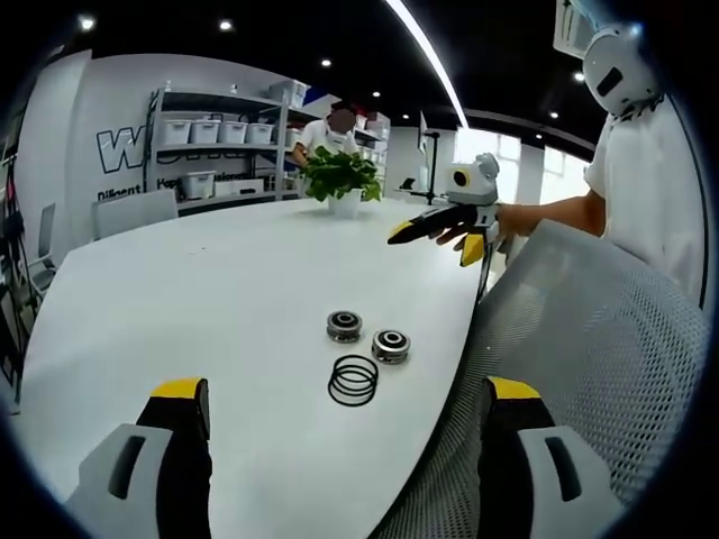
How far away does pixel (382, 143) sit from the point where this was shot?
around 439.7 centimetres

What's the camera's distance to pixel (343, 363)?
around 23.8 centimetres

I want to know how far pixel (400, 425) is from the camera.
around 17.1 centimetres

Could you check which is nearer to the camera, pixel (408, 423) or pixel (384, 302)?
pixel (408, 423)

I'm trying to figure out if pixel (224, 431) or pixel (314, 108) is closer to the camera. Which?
pixel (224, 431)

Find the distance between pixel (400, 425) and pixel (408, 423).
around 0.7 centimetres

